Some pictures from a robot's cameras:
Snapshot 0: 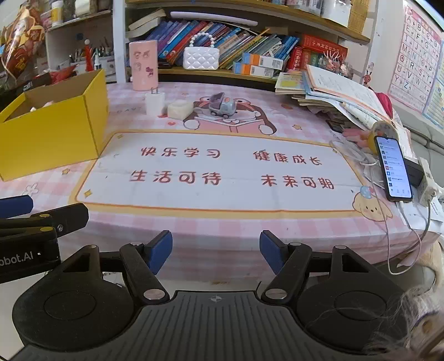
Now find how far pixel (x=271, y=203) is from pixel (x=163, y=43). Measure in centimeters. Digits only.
71.6
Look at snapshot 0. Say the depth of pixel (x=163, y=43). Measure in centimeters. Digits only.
63.0
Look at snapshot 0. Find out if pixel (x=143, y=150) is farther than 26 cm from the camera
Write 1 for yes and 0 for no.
1
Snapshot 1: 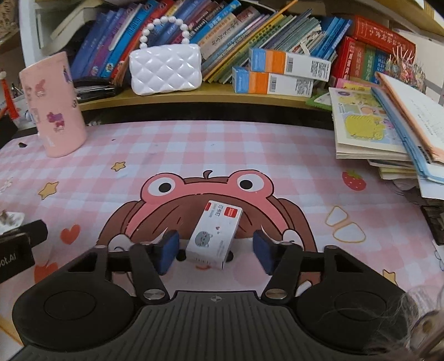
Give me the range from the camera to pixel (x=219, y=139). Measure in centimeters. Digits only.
29.2
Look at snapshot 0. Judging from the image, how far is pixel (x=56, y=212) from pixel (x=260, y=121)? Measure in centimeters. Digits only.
45.6
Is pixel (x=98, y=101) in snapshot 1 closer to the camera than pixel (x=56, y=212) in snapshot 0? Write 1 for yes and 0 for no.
0
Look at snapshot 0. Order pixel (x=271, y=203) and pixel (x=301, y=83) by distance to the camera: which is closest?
pixel (x=271, y=203)
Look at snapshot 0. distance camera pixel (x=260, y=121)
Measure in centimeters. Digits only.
47.1
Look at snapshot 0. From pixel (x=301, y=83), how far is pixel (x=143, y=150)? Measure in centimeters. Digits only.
49.4
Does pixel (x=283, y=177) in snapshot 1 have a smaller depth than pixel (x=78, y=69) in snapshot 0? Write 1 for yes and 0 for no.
1
